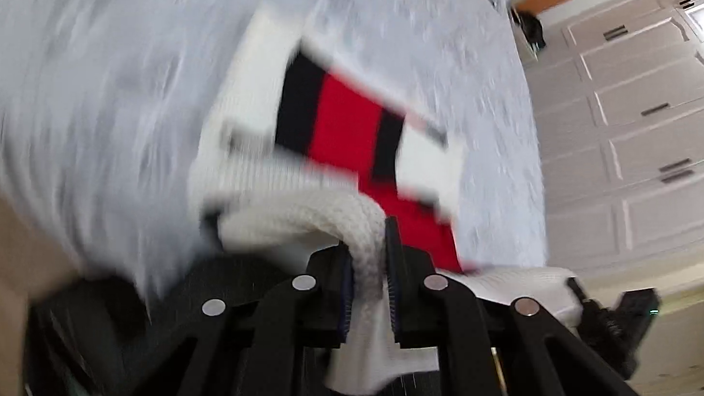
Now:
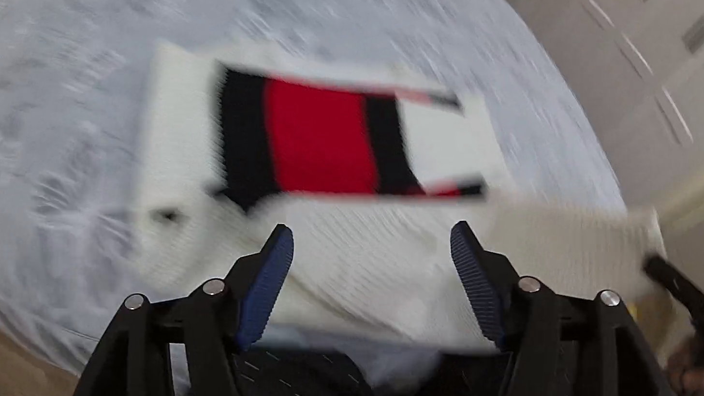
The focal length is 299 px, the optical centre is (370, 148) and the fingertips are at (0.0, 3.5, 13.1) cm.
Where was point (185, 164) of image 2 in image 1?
[250, 111]
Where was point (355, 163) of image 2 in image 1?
[361, 155]
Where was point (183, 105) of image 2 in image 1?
[259, 65]
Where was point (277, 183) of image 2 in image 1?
[307, 150]
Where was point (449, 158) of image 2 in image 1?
[422, 177]
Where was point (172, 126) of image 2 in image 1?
[247, 78]
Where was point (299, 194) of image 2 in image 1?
[318, 163]
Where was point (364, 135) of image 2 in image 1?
[373, 137]
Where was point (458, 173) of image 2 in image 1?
[423, 189]
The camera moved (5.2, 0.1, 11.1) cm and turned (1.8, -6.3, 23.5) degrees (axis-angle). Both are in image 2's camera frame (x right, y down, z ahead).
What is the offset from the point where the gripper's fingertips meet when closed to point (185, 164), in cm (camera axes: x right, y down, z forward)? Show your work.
Same point in image 1: (250, 111)
Lens distortion: too large to triangulate
Depth ≈ 21.9 cm
Right of the camera ≈ -15.7 cm
Down from the camera ≈ 1.3 cm
From the fingertips = (right, down, depth) - fingertips = (-15.7, 1.3, 21.9) - (0.0, 3.5, 13.1) = (-15.7, -2.2, 8.8) cm
Would closing now pinch that exact spot? no
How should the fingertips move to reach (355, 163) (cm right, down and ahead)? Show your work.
Same point in image 1: (361, 155)
Lens distortion: small
Without the rotation = (361, 155) rotated by (-1.8, 6.3, -23.5) degrees = (398, 161)
Shift in x = 398 - 355 = 43 px
Pixels from centre = 398 - 370 = 28 px
Depth = (focal length × move right - pixels from centre × move ahead) / shift = (299 × 5.2 - 28 × 11.1) / 43 = (1554.8 - 310.8) / 43 = 1244 / 43 = 28.9 cm
Right of the camera = (x - centre x) × depth / focal length = (355 - 370) × 28.9 / 299 = -1.4 cm
Down from the camera = (y - centre y) × depth / focal length = (163 - 148) × 28.9 / 299 = 1.4 cm
From the fingertips = (right, down, depth) - fingertips = (-1.4, 1.4, 28.9) - (0.0, 3.5, 13.1) = (-1.4, -2.1, 15.8) cm
Would closing now pinch that exact spot? no
